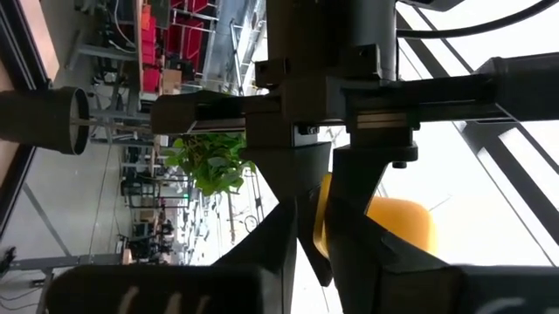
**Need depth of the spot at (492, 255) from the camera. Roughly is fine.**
198 cm

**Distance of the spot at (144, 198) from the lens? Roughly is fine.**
529 cm

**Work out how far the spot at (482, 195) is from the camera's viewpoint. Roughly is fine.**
201 cm

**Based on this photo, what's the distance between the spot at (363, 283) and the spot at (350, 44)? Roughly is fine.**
9 cm

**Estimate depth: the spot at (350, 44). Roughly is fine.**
11 cm

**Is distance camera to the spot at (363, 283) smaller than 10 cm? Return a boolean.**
true

